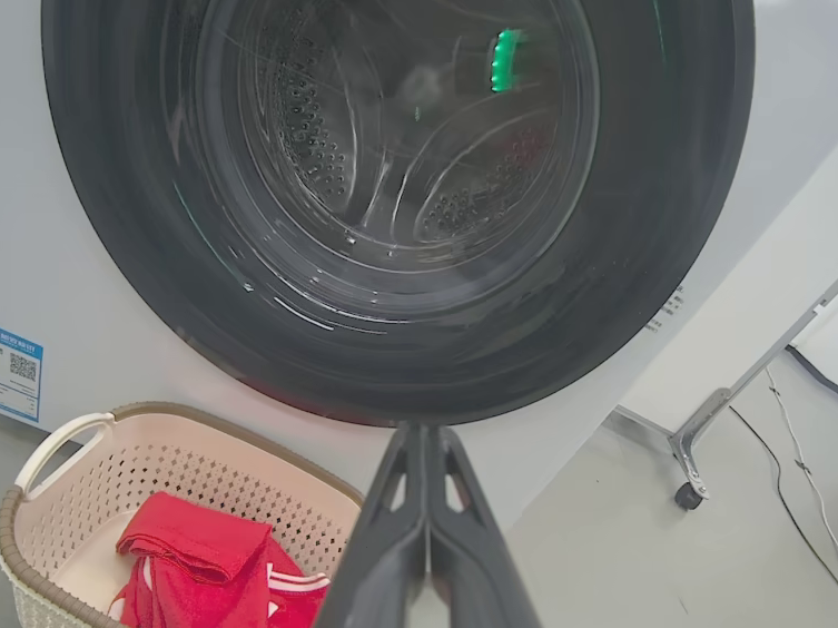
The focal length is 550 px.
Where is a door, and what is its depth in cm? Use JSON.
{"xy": [393, 178], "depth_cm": 44.0}
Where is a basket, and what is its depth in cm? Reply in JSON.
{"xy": [69, 611], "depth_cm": 34.1}
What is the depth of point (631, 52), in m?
0.345
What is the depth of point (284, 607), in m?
0.503
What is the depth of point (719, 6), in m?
0.306
